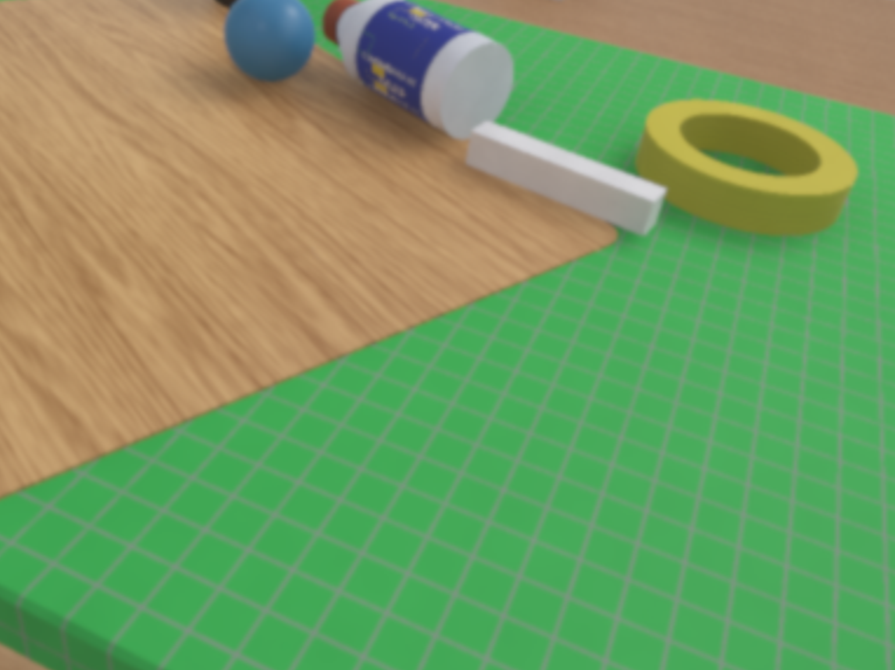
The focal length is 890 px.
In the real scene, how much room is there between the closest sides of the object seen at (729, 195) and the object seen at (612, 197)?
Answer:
2.8 cm
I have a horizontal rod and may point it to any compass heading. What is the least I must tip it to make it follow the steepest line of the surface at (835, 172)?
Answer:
0 degrees
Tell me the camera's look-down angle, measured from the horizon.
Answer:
38 degrees
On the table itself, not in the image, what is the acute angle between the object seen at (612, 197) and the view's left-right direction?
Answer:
32 degrees
